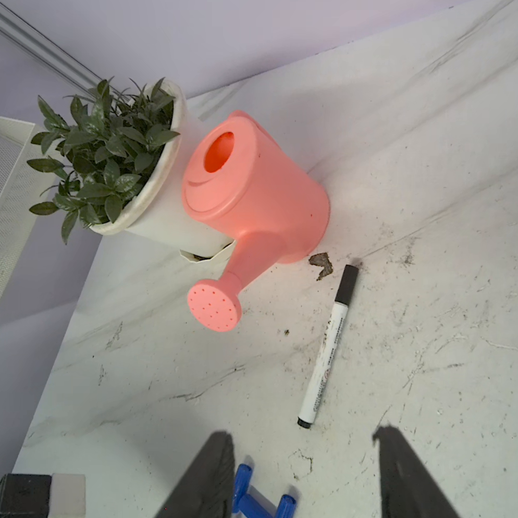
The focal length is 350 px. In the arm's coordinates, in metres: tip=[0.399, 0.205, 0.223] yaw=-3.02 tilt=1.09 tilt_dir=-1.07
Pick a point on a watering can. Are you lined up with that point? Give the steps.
Watering can: pixel (256, 192)
Where the gripper would land if lowered vertically: (466, 448)
Offset right in the picture ≈ -0.100 m
Offset up in the picture ≈ 0.175 m
Picture right, in the arm's axes = (cos(yaw), sin(yaw)) = (cos(-3.02), sin(-3.02)) = (-0.993, -0.121)
Picture up, in the arm's axes = (-sin(yaw), cos(yaw)) = (0.121, -0.993)
Move = offset right × picture right + offset up × picture up = -0.100 × (-0.993, -0.121) + 0.175 × (0.121, -0.993) = (0.120, -0.162) m
Goal = tip + move = (0.399, 0.205) + (0.120, -0.162) = (0.519, 0.043) m
Distance to move = √(0.120² + (-0.162)²) = 0.202 m
Lined up (within 0.02 m)? 0.202 ≥ 0.02, so no
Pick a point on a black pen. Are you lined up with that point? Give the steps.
Black pen: pixel (326, 346)
Where the gripper would land if lowered vertically: (466, 448)
Offset right in the picture ≈ -0.096 m
Offset up in the picture ≈ 0.075 m
Picture right, in the arm's axes = (cos(yaw), sin(yaw)) = (cos(-3.02), sin(-3.02)) = (-0.993, -0.121)
Picture up, in the arm's axes = (-sin(yaw), cos(yaw)) = (0.121, -0.993)
Move = offset right × picture right + offset up × picture up = -0.096 × (-0.993, -0.121) + 0.075 × (0.121, -0.993) = (0.104, -0.063) m
Goal = tip + move = (0.399, 0.205) + (0.104, -0.063) = (0.503, 0.142) m
Distance to move = √(0.104² + (-0.063)²) = 0.122 m
Lined up (within 0.02 m)? 0.122 ≥ 0.02, so no
